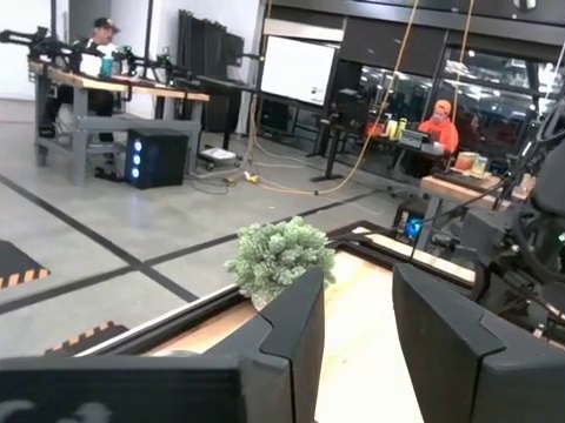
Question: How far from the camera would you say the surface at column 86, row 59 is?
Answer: The camera is 328 cm from the surface at column 86, row 59.

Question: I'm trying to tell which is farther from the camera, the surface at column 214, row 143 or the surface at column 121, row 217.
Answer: That's the surface at column 214, row 143.

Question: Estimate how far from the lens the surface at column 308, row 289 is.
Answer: Looks like 9 cm.

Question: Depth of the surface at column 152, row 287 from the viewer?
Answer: Approximately 219 cm.

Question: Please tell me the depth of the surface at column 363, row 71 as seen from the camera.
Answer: Depth: 469 cm.

